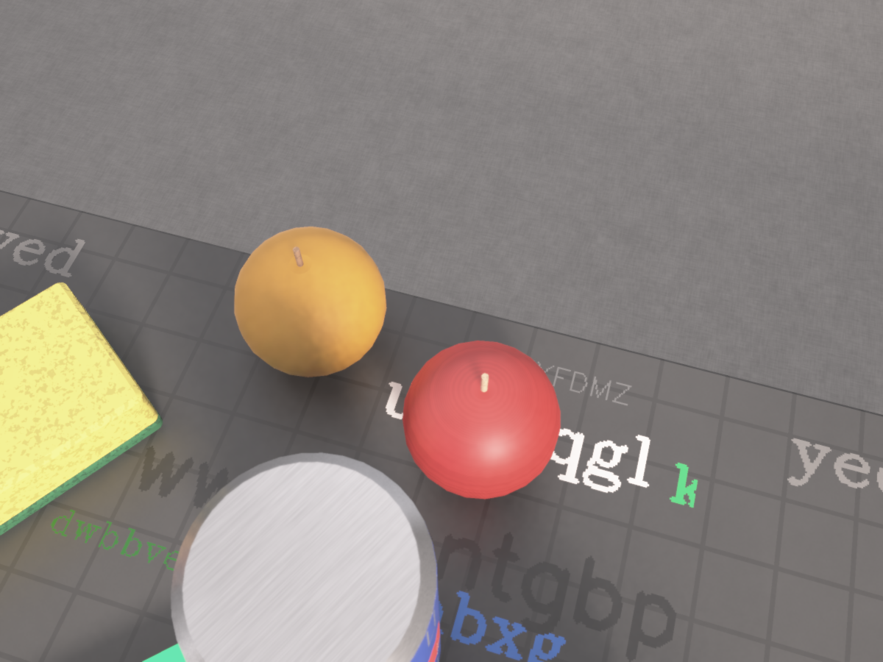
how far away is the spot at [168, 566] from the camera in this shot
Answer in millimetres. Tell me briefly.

Maybe 325 millimeters.

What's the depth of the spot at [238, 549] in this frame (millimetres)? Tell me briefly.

The depth is 207 millimeters.

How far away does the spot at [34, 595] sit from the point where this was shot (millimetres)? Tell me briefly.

It's roughly 320 millimeters from the lens.

